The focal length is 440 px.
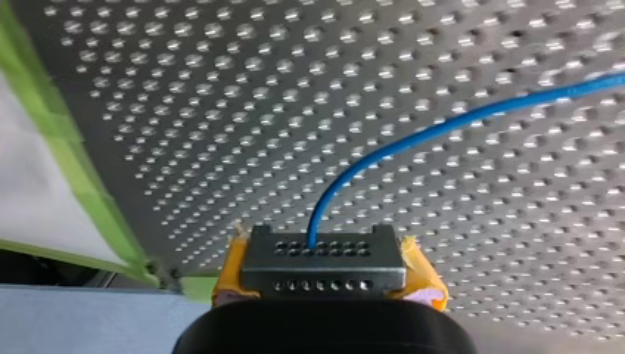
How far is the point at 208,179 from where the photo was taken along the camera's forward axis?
13.79 inches

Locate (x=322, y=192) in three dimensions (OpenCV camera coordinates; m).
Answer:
(0.006, 0.002, 0.327)

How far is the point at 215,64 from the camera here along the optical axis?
272 mm

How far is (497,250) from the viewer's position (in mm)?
318

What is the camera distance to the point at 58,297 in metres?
0.531

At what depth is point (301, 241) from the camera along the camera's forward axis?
0.118m

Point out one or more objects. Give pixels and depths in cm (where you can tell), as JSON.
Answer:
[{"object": "black connector block", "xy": [322, 260], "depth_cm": 11.1}, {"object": "blue cable", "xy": [442, 126]}]

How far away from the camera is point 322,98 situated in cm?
27.1

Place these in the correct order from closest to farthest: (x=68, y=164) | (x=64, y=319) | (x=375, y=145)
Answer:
(x=375, y=145), (x=68, y=164), (x=64, y=319)

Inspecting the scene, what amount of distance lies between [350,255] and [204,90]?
210 mm

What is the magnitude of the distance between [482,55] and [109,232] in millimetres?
394

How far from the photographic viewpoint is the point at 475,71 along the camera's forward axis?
23.0 cm

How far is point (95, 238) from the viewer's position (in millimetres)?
478

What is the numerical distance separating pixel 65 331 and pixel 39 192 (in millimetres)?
220

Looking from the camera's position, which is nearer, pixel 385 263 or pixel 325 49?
pixel 385 263

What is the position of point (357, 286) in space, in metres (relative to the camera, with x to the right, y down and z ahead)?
(0.011, 0.024, 0.110)

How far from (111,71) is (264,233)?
0.235 m

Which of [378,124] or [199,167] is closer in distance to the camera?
[378,124]
